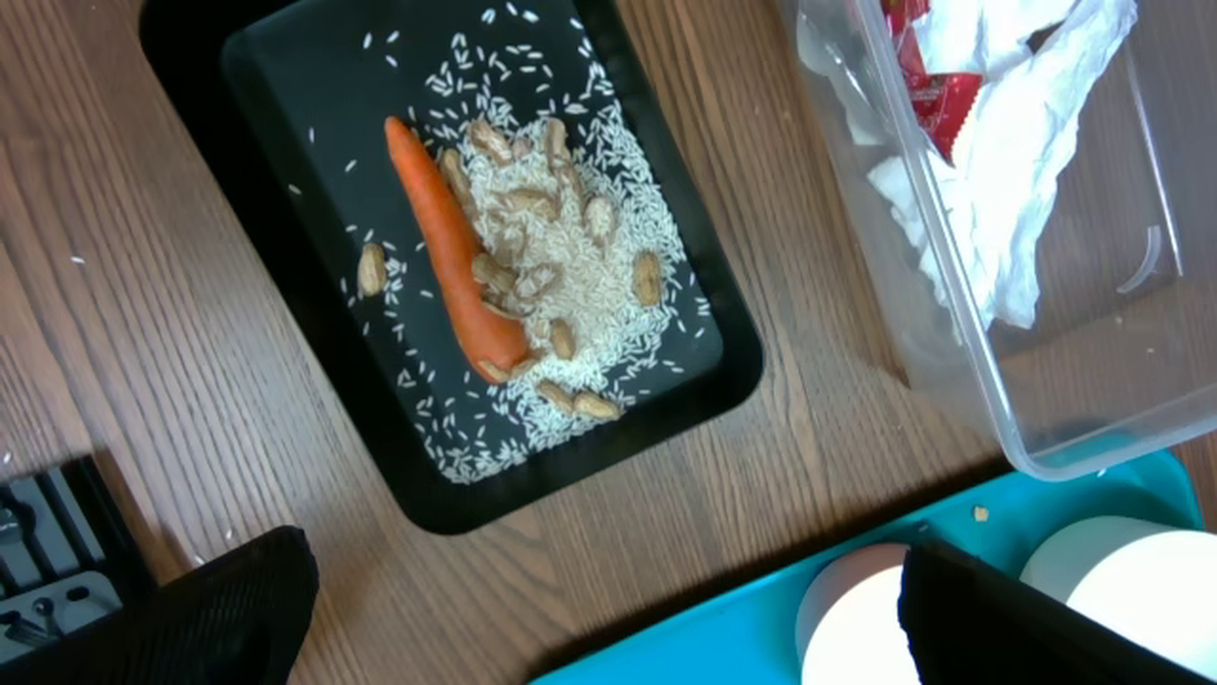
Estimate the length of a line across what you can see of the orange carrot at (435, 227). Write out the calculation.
Physical span ≈ 13.1 cm
Edge pixels: (386, 129), (508, 370)
Apparent span = √((508 − 386)² + (370 − 129)²) = 270 px
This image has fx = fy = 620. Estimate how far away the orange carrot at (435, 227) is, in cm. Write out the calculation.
Distance from the camera = focal length × physical span ÷ apparent span = 620 × 13.1 ÷ 270 = 30.1 cm
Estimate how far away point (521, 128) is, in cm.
30.4
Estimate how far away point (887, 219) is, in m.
0.311
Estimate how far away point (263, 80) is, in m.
0.298
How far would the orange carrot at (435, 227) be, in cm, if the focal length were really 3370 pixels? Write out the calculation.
Distance from the camera = focal length × physical span ÷ apparent span = 3370 × 13.1 ÷ 270 = 163.5 cm
